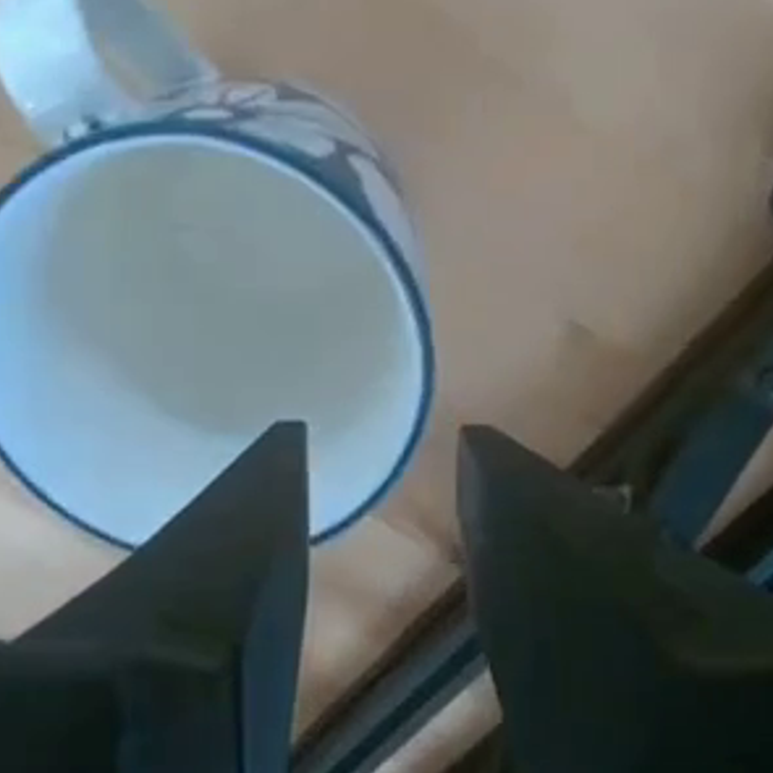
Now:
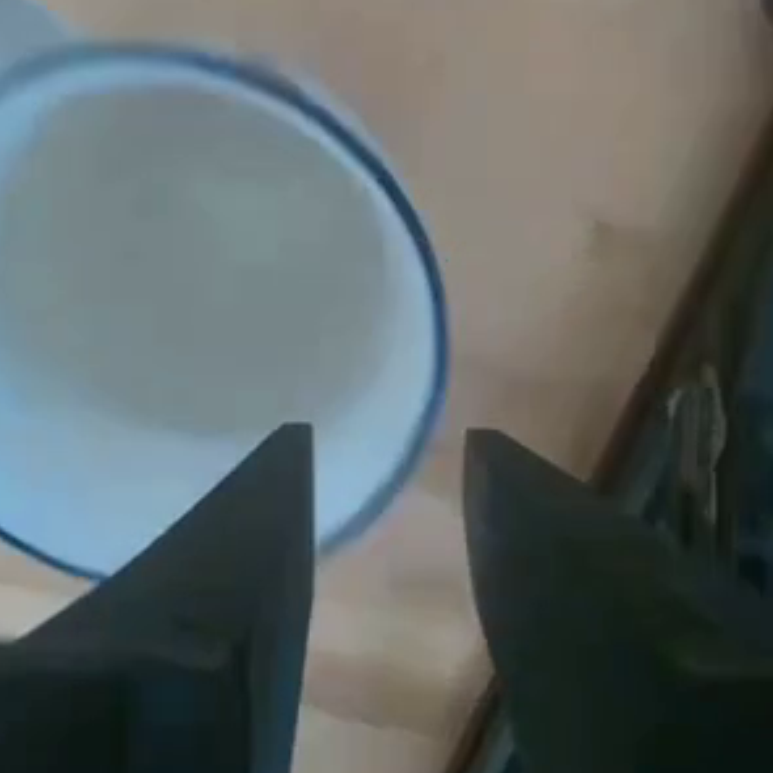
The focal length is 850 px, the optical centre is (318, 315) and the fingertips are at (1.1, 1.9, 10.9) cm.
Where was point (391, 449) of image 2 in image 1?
[372, 477]
